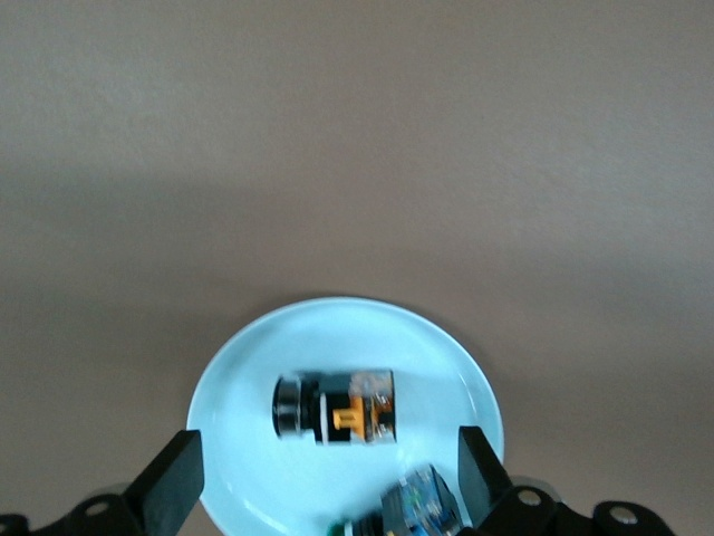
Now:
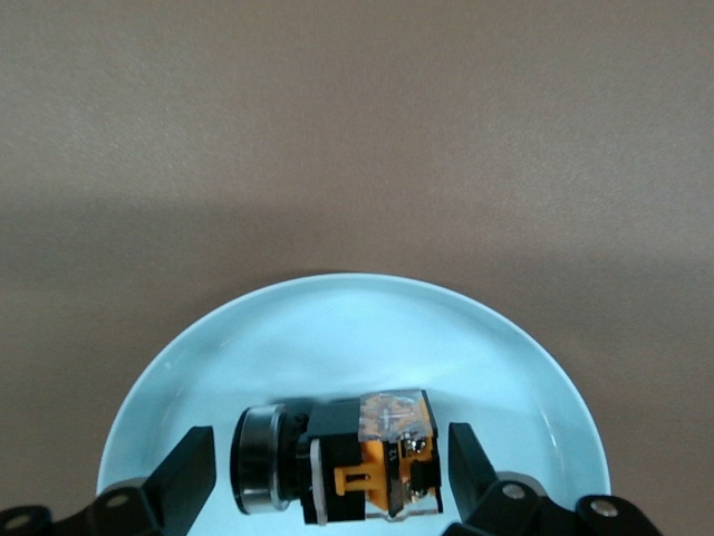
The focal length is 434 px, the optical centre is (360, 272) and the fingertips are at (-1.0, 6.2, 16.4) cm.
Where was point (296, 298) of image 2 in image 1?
[313, 311]
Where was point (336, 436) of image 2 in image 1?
[335, 394]
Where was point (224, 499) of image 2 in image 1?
[268, 428]
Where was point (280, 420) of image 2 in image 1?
[302, 384]
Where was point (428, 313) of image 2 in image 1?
[396, 322]
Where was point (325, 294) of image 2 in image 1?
[331, 309]
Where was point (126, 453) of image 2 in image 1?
[206, 399]
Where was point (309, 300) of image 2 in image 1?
[321, 312]
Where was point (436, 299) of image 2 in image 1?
[400, 315]
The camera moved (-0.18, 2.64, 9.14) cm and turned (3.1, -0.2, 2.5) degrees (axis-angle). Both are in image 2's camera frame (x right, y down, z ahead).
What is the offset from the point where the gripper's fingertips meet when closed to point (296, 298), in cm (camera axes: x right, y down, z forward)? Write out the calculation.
Same point in image 1: (313, 311)
Lens distortion: small
Corrected for the turn = (313, 311) rotated by (-3.1, 0.2, -2.5) degrees = (317, 337)
Parallax in y = 337 - 298 = 39 px
Pixels from centre = 337 - 272 = 65 px
Depth = (focal length * move down - pixels from centre * move ahead) / parallax = (434 * 2.64 - 65 * 9.14) / 39 = (1145.76 - 594.1) / 39 = 551.66 / 39 = 14.1 cm
Right of the camera = (x - centre x) * depth / focal length = (296 - 360) * 14.1 / 434 = -2.1 cm
Down from the camera = (y - centre y) * depth / focal length = (298 - 272) * 14.1 / 434 = 0.8 cm
From the fingertips = (right, down, depth) - fingertips = (-2.1, 0.8, 14.1) - (-1.0, 6.2, 16.4) = (-1.1, -5.4, -2.3) cm
Between the fingers? no
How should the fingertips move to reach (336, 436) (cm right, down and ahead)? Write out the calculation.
Same point in image 1: (335, 394)
Lens distortion: small
Corrected for the turn = (335, 394) rotated by (-3.1, 0.2, -2.5) degrees = (342, 421)
Parallax in y = 421 - 436 = -15 px
Pixels from centre = 421 - 272 = 149 px
Depth = (focal length * move down - pixels from centre * move ahead) / parallax = (434 * 2.64 - 149 * 9.14) / (-15) = (1145.76 - 1361.86) / (-15) = -216.1 / (-15) = 14.4 cm
Right of the camera = (x - centre x) * depth / focal length = (336 - 360) * 14.4 / 434 = -0.8 cm
Down from the camera = (y - centre y) * depth / focal length = (436 - 272) * 14.4 / 434 = 5.4 cm
From the fingertips = (right, down, depth) - fingertips = (-0.8, 5.4, 14.4) - (-1.0, 6.2, 16.4) = (0.2, -0.8, -2.0) cm
Between the fingers? maybe
